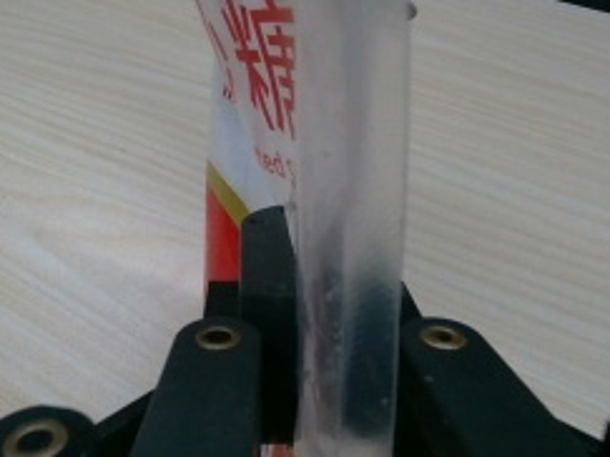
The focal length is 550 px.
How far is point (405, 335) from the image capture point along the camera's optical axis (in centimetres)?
7.6

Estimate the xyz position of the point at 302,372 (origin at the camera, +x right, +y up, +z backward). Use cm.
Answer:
(-0.1, -2.0, -7.7)

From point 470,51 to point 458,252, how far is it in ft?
0.564

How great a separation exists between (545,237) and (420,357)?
0.190 metres

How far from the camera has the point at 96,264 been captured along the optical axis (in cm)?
20.1

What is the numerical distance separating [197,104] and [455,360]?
235mm

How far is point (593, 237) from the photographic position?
24.3 centimetres

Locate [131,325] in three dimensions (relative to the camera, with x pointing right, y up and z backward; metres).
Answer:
(-0.060, -0.034, -0.185)

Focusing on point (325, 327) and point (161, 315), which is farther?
point (161, 315)

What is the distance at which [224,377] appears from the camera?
64 mm

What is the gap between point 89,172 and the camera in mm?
234

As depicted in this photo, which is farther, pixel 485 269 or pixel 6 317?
pixel 485 269

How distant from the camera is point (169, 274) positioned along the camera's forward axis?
0.664 ft

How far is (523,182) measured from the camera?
0.263 meters

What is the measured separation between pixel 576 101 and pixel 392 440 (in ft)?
0.978

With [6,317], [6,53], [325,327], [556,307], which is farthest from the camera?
[6,53]

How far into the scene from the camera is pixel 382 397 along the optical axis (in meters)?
0.072

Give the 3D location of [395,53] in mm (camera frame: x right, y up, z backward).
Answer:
(10, 19, -59)

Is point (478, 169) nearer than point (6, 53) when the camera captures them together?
Yes

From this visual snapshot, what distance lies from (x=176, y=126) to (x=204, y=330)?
0.205 meters

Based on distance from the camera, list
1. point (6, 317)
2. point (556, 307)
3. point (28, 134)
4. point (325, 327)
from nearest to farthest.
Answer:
1. point (325, 327)
2. point (6, 317)
3. point (556, 307)
4. point (28, 134)

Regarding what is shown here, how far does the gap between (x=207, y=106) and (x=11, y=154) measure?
0.325 ft

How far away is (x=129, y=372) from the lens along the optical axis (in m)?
0.173
